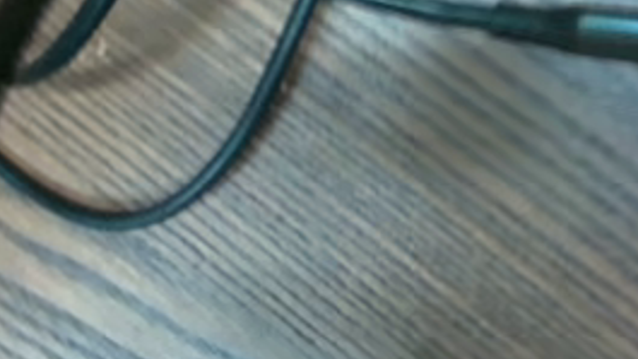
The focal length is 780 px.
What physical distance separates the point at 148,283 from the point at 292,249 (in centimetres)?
3.5

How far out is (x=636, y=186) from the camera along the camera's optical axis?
6.12 inches

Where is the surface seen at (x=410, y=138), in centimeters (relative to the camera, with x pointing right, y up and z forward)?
(1.8, 0.8, 16.2)

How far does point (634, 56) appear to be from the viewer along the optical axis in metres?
0.152

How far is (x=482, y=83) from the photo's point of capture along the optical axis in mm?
158

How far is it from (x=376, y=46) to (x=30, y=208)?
0.089 metres

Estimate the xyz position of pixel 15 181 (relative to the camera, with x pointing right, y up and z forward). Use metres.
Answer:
(-0.072, -0.001, 0.179)

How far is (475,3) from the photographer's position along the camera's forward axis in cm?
15.7

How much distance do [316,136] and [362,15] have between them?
2.7 centimetres

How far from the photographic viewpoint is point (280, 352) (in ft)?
0.565

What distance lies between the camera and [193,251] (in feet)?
0.569

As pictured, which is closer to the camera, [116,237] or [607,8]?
[607,8]

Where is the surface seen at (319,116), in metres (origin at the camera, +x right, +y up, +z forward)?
(0.000, 0.013, 0.165)

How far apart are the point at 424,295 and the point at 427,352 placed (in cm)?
1.2

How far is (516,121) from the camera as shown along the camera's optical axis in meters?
0.158

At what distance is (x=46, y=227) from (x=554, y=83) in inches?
4.58

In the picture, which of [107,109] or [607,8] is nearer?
[607,8]

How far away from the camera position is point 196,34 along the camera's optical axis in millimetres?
168

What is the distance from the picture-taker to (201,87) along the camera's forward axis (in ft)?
0.554

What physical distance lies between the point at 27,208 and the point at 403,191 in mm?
88

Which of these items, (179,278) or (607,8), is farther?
(179,278)
